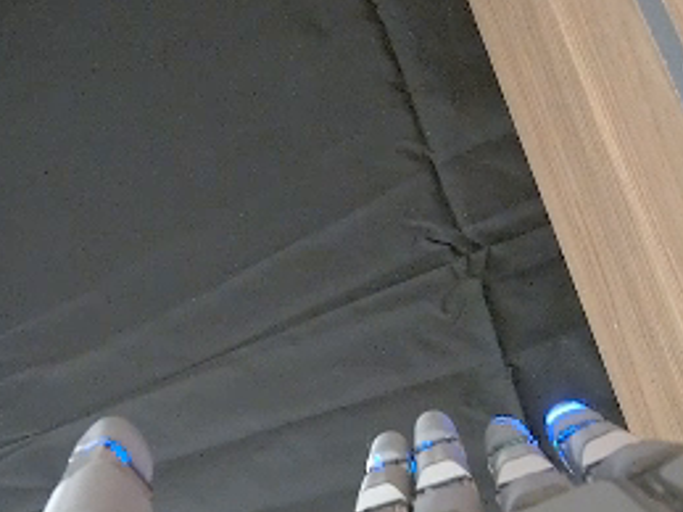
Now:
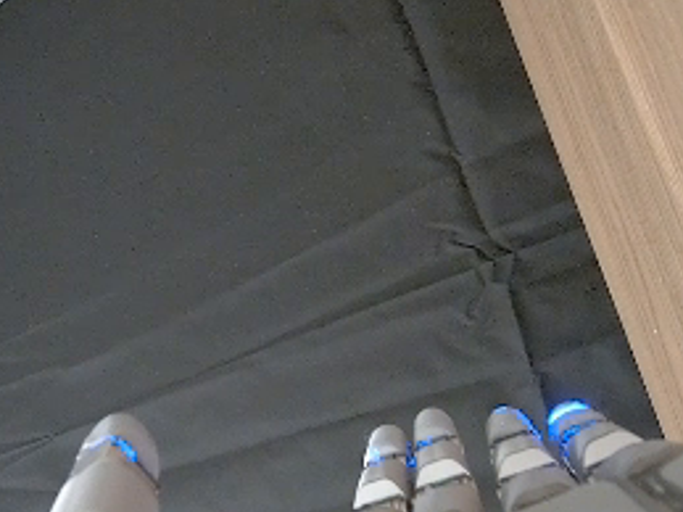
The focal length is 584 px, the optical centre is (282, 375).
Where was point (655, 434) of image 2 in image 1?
[620, 421]
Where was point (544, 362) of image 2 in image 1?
[515, 355]
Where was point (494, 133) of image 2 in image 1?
[466, 132]
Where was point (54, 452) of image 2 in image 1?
[41, 450]
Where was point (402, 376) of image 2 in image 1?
[381, 370]
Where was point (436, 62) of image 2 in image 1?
[410, 61]
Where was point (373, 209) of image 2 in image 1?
[350, 207]
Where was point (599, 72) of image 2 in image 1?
[562, 82]
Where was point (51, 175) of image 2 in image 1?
[30, 173]
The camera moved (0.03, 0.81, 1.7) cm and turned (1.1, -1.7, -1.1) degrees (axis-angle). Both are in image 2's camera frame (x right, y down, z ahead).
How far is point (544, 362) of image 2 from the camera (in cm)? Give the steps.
In image 1: (515, 355)
Lens distortion: small
Without the rotation = (515, 355) rotated by (-1.1, 1.7, 1.1) degrees = (535, 371)
Parallax in x = 535 − 544 = -9 px, too small to triangulate
Depth ≈ 57.1 cm
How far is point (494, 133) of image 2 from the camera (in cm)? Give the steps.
In image 1: (466, 132)
Lens distortion: small, but non-square pixels can throw off triangulation
Depth ≈ 62.0 cm
